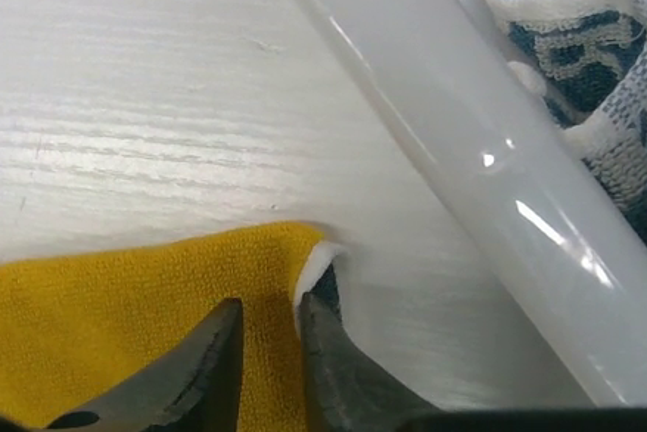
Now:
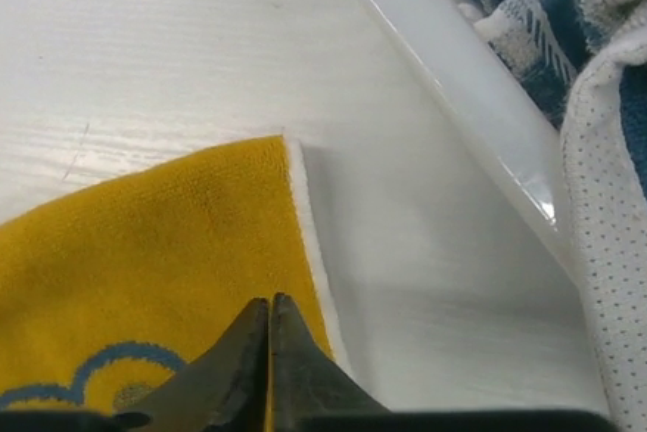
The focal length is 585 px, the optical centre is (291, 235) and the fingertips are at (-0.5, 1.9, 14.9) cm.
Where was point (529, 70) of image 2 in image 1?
[641, 197]
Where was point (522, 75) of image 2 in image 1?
[628, 205]
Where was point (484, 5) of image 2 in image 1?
[540, 60]
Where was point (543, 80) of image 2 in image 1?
out of view
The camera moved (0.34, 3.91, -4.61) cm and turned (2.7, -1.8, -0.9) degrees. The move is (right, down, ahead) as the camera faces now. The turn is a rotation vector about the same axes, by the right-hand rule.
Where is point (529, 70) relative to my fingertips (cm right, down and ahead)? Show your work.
Same point in image 1: (641, 197)
Lens distortion: small
Corrected for the turn = (641, 197) rotated by (-2.7, 1.8, 0.9) degrees = (666, 230)
Disparity in y = 230 - 70 = 160 px
Pixels from centre = 230 - 235 = -5 px
Depth = (focal length · move down - pixels from centre · move ahead) / disparity = (585 · 3.91 - (-5) · (-4.61)) / 160 = (2287.35 - 23.05) / 160 = 2264.3 / 160 = 14.2 cm
Right of the camera = (x - centre x) · depth / focal length = (529 - 291) · 14.2 / 585 = 5.8 cm
Down from the camera = (y - centre y) · depth / focal length = (70 - 235) · 14.2 / 585 = -4.0 cm
From the fingertips = (right, down, depth) - fingertips = (5.8, -4.0, 14.2) - (-0.5, 1.9, 14.9) = (6.3, -5.9, -0.7) cm
Between the fingers? no
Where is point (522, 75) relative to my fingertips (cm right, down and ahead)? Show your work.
Same point in image 1: (628, 205)
Lens distortion: small
Corrected for the turn = (628, 205) rotated by (-2.7, 1.8, 0.9) degrees = (653, 238)
Disparity in y = 238 - 75 = 163 px
Pixels from centre = 238 - 235 = 3 px
Depth = (focal length · move down - pixels from centre · move ahead) / disparity = (585 · 3.91 - 3 · (-4.61)) / 163 = (2287.35 - (-13.83)) / 163 = 2301.18 / 163 = 14.1 cm
Right of the camera = (x - centre x) · depth / focal length = (522 - 291) · 14.1 / 585 = 5.6 cm
Down from the camera = (y - centre y) · depth / focal length = (75 - 235) · 14.1 / 585 = -3.9 cm
From the fingertips = (right, down, depth) - fingertips = (5.6, -3.9, 14.1) - (-0.5, 1.9, 14.9) = (6.1, -5.8, -0.8) cm
Between the fingers? no
